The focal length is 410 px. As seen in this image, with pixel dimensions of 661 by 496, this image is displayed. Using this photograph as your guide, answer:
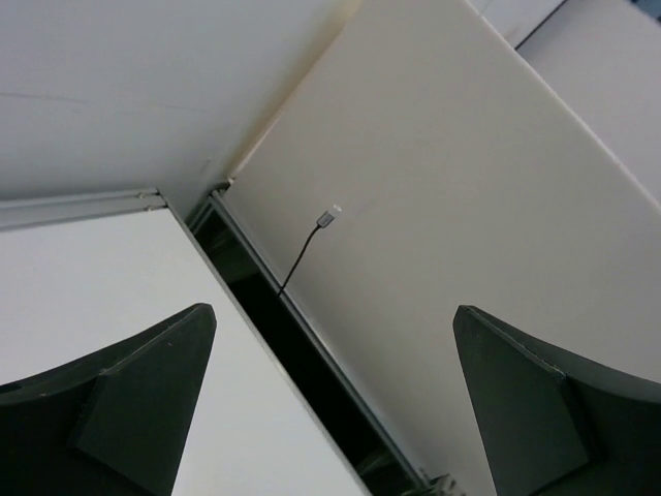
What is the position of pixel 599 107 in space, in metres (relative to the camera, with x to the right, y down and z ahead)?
(0.849, -0.471, 1.305)

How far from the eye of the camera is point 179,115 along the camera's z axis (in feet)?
2.136

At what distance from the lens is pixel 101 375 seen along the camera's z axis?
81 millimetres

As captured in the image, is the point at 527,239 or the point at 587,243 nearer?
the point at 587,243

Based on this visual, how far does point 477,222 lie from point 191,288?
46.3cm

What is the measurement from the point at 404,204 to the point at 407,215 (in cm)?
2.0

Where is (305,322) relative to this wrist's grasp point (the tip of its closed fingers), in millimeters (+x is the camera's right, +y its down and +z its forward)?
(-67, 127, 714)

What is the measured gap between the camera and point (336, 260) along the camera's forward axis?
0.809 m

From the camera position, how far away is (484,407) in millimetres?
118

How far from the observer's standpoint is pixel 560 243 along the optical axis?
1.905ft

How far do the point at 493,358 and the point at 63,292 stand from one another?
55.9cm

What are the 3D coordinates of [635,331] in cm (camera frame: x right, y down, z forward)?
(41.1, 10.8, 55.5)

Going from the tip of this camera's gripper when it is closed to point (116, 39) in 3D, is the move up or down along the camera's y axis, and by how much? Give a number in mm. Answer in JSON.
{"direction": "up", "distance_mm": 274}

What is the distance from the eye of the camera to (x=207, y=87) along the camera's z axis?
25.17 inches

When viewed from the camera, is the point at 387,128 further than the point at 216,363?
Yes

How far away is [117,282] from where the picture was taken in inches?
22.31

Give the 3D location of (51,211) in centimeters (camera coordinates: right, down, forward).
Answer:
(-41.3, -6.0, 57.9)

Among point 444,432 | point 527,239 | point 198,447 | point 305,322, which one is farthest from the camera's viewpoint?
point 305,322

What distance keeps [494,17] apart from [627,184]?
2.471 ft

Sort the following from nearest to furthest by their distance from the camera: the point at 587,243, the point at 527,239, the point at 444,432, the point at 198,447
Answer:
the point at 198,447
the point at 587,243
the point at 527,239
the point at 444,432

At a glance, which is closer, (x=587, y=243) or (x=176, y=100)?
(x=587, y=243)

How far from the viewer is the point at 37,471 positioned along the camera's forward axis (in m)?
0.063

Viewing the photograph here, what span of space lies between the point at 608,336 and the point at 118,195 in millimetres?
791

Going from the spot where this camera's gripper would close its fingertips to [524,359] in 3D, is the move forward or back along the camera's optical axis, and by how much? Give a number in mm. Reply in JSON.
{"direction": "back", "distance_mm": 56}

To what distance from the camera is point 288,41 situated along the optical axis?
2.206 feet

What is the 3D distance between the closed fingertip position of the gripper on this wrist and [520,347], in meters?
0.069

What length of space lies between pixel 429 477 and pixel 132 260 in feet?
2.260
